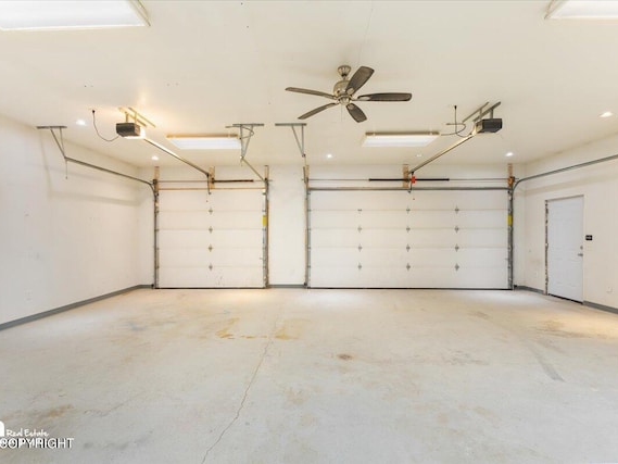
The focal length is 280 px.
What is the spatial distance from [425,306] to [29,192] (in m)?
7.05

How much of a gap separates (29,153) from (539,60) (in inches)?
272

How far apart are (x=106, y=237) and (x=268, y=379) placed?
5426 mm

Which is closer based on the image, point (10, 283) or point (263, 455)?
point (263, 455)

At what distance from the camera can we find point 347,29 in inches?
92.4

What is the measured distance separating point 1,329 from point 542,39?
288 inches

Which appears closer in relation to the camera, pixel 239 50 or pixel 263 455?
pixel 263 455

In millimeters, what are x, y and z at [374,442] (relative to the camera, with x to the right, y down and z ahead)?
(431, 1407, 1873)

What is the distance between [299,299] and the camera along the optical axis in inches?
235

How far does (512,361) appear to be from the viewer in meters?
3.09

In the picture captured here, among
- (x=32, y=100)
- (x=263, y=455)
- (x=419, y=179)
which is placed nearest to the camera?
(x=263, y=455)

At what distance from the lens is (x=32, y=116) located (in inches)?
156

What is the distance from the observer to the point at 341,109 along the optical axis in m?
3.80

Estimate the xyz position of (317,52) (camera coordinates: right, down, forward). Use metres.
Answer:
(0.08, -1.68, 2.62)

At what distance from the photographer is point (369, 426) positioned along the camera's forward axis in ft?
6.66

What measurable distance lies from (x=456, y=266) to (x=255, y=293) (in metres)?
4.99

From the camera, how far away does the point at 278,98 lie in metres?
3.49

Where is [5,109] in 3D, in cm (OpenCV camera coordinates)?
(-414, -167, 369)

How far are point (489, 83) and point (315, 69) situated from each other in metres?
2.02

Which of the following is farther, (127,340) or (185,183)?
(185,183)

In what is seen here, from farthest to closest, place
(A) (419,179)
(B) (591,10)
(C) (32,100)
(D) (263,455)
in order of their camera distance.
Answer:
(A) (419,179) → (C) (32,100) → (B) (591,10) → (D) (263,455)

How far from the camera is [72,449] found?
178cm

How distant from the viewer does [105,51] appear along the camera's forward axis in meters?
2.57
